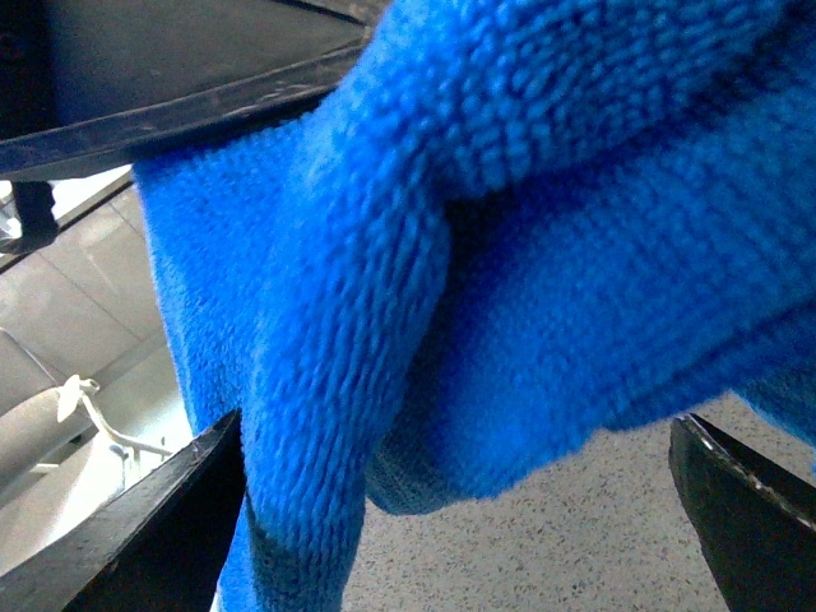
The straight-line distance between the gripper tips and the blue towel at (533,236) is 5.0 cm.
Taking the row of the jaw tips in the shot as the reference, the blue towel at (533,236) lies above it.
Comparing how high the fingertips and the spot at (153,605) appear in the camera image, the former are higher.
